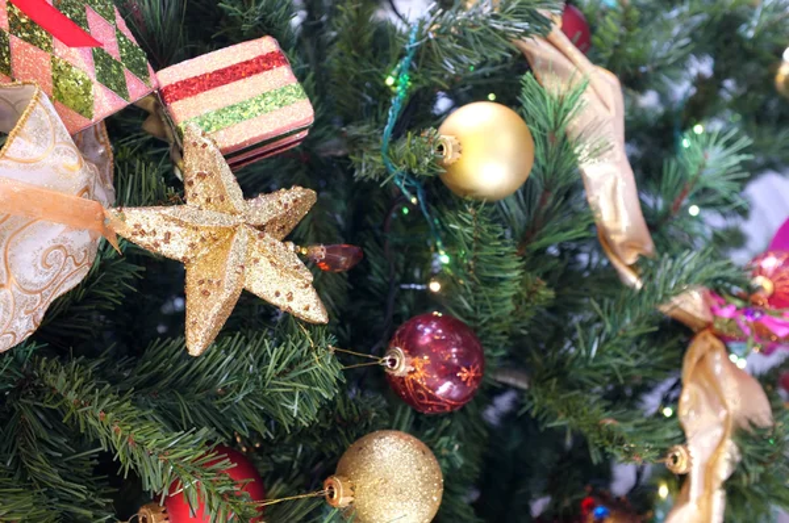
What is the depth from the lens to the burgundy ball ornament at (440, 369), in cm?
51.4
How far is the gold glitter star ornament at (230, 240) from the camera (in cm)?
40.0
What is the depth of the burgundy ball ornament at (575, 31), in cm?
66.8
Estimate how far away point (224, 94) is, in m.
0.435
